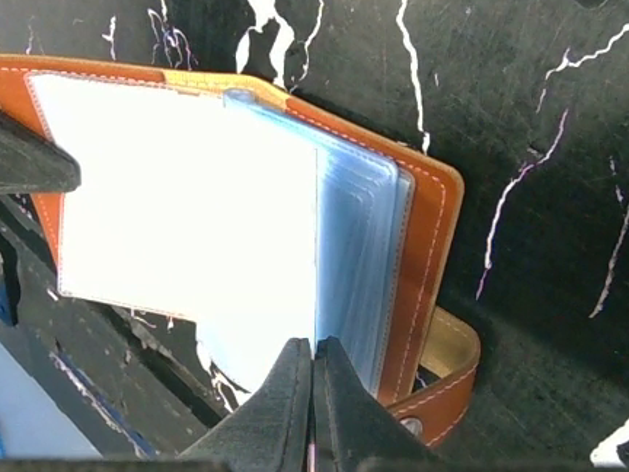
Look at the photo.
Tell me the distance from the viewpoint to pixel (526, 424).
16.9 cm

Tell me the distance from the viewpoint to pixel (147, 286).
23.4 cm

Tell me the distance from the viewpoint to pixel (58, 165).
20.9 cm

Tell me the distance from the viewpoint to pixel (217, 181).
19.8 cm

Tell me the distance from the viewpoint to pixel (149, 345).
31.5 cm

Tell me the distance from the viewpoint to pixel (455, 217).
15.9 cm

